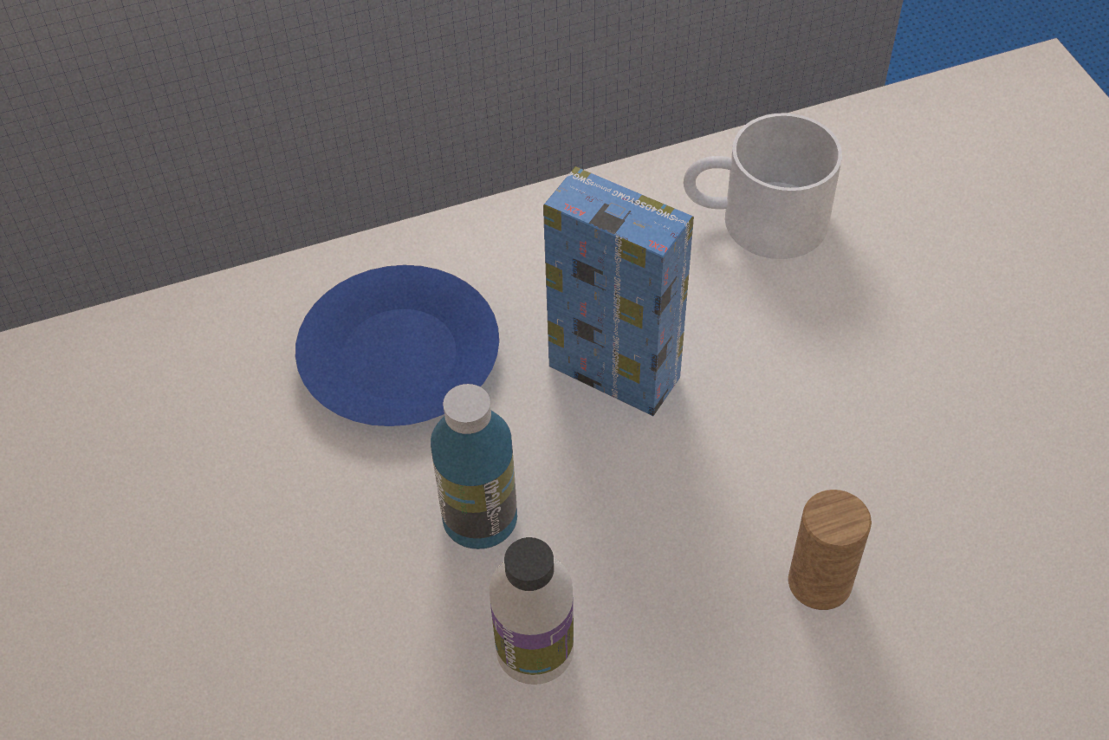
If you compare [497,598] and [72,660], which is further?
[72,660]

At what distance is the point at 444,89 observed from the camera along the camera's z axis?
1.464 metres

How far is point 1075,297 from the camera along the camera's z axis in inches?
45.08

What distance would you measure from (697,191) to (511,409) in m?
0.245

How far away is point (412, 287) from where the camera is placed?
1149mm

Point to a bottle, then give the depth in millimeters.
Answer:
(474, 470), 940 millimeters

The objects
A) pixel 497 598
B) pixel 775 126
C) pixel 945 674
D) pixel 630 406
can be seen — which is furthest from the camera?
pixel 775 126

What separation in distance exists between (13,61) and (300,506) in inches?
20.38

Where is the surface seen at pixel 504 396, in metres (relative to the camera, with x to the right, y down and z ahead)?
(-0.038, 0.020, 1.098)

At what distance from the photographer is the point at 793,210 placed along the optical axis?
44.43 inches

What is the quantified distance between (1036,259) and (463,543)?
0.523 meters

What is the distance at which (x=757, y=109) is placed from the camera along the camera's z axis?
5.430 feet

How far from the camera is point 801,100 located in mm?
1671

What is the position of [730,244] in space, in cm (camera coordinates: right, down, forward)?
(14.5, -10.3, 118.5)

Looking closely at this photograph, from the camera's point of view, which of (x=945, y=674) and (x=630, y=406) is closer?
(x=945, y=674)

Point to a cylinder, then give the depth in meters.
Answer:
(828,548), 0.919 meters

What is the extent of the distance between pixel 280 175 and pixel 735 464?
2.114ft

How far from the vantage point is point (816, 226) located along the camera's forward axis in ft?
3.793

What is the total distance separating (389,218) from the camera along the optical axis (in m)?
1.579
